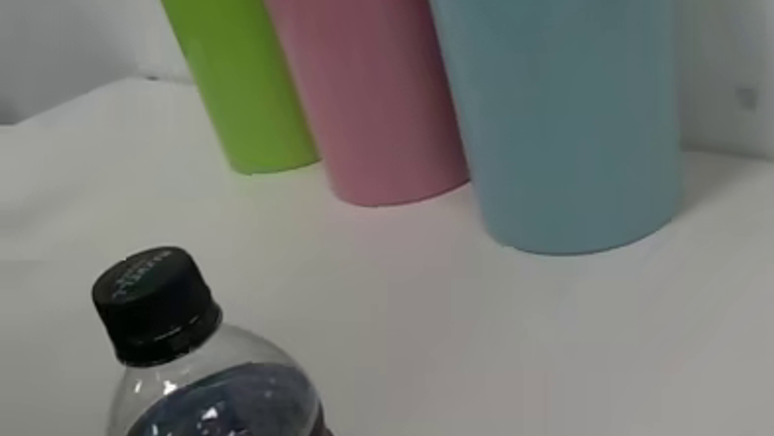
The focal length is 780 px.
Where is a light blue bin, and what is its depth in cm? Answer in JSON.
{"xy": [556, 20], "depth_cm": 43.3}
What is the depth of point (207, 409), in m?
0.228
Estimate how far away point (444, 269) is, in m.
0.537
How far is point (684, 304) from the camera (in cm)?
45.6
